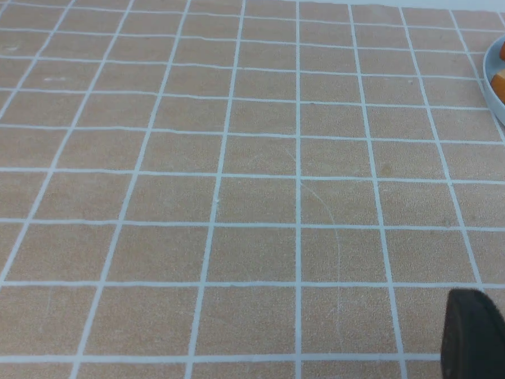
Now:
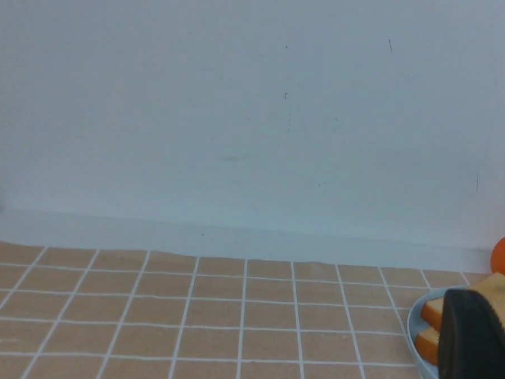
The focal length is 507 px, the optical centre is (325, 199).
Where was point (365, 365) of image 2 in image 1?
[433, 108]
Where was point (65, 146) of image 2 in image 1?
out of view
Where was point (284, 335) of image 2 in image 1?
[343, 78]
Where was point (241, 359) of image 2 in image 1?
[300, 100]
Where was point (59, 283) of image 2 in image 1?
[99, 24]
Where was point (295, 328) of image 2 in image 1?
[356, 72]
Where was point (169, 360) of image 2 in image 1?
[225, 99]
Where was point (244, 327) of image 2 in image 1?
[300, 70]
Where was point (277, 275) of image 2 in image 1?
[333, 18]
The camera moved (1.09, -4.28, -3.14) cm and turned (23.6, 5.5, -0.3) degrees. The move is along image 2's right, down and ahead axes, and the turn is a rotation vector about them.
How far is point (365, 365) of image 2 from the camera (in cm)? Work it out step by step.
In image 1: (433, 108)
Lens distortion: small
Corrected for the turn = (433, 108) rotated by (-23.6, -5.5, 0.3) degrees = (383, 320)
Shift in y = 320 - 365 = -45 px
Pixels from centre = 320 - 199 = 121 px
Depth = (focal length * move down - pixels from centre * move ahead) / shift = (507 * (-4.28) - 121 * (-3.14)) / (-45) = (-2169.96 - (-379.94)) / (-45) = -1790.02 / (-45) = 39.8 cm
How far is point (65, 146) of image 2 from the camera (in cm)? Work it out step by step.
In image 1: out of view, so can't triangulate
Depth by eye ~ 52.6 cm
